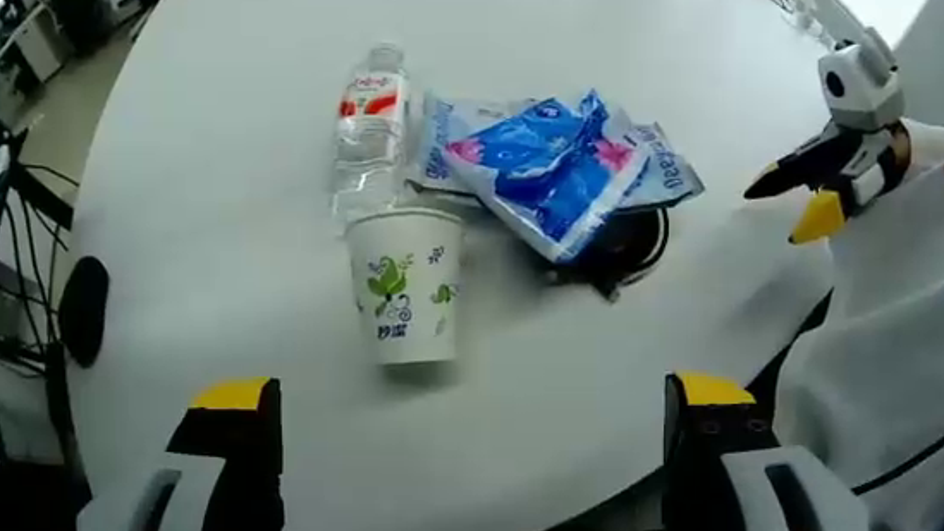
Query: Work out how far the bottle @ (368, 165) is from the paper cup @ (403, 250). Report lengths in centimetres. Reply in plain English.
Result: roughly 7.0cm
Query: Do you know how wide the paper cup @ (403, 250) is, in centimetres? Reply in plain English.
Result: Roughly 5.7cm.
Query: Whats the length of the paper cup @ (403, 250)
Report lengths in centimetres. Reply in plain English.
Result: 8.1cm end to end.
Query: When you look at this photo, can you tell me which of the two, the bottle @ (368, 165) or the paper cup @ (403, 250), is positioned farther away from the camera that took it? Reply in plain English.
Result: The bottle, by depth.
